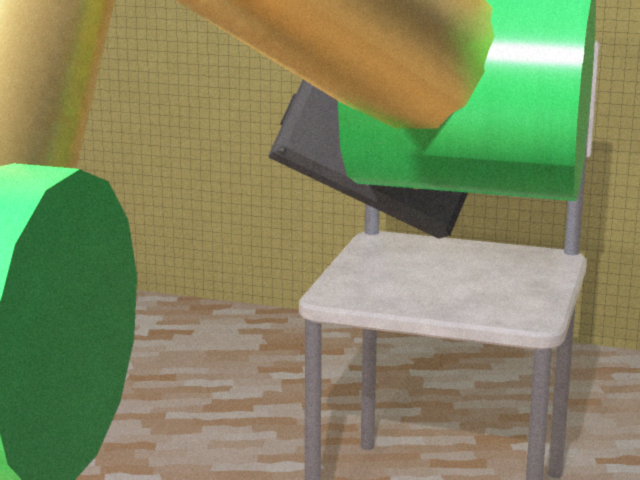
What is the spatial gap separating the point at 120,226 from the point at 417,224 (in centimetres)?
32.3

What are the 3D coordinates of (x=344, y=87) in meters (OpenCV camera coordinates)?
(0.009, -0.055, 0.463)

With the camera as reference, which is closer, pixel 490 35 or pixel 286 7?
pixel 286 7

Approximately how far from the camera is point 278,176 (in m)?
3.212

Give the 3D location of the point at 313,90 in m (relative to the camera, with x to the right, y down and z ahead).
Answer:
(-0.003, -0.075, 0.641)

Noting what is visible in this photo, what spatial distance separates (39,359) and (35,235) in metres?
0.031

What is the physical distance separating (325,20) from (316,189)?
276.2cm

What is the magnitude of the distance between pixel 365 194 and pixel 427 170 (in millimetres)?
148

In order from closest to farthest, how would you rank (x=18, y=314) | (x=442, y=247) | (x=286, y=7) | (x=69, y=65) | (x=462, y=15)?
1. (x=18, y=314)
2. (x=69, y=65)
3. (x=286, y=7)
4. (x=462, y=15)
5. (x=442, y=247)

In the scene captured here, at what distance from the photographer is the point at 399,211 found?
25.56 inches

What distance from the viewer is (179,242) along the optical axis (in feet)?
11.000

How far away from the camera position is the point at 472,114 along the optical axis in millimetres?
477

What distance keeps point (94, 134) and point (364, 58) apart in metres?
2.949

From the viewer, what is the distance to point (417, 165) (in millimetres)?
498

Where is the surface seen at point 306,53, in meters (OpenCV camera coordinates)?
(-0.005, -0.065, 0.444)

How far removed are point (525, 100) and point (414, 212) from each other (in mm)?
183

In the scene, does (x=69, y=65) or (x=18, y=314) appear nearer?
(x=18, y=314)

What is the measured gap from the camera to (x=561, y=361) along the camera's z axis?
241.3 cm

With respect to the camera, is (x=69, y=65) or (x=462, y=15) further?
(x=462, y=15)

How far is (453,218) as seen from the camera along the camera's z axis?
65.3 centimetres

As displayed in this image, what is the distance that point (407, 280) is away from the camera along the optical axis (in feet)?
7.264

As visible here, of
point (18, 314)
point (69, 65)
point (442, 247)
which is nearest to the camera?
point (18, 314)

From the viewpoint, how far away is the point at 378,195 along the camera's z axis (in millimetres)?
645
